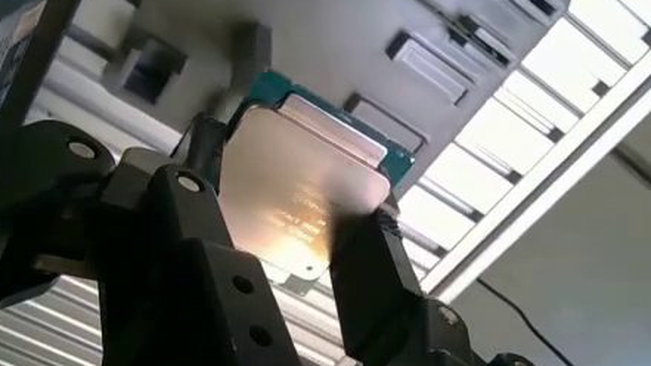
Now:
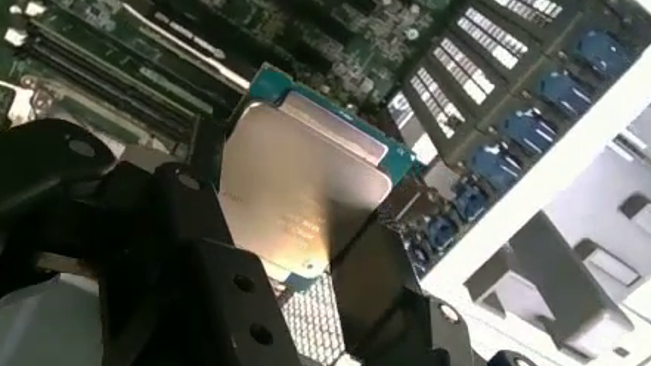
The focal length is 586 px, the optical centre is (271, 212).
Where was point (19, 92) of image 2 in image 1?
out of view
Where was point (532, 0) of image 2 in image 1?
out of view
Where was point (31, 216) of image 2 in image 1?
on the gripper
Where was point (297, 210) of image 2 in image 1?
moved
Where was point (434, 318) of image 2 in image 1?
on the gripper
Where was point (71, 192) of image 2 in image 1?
on the gripper
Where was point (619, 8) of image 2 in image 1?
out of view
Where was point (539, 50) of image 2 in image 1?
out of view
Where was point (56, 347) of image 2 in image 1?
out of view
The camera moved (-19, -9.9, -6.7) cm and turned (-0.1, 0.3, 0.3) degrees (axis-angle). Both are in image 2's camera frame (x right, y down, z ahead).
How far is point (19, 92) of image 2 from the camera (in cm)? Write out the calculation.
In image 1: out of view, so can't triangulate
Estimated depth ≈ 34.7 cm
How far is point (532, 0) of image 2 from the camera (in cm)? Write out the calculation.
In image 1: out of view, so can't triangulate
Estimated depth ≈ 27.0 cm
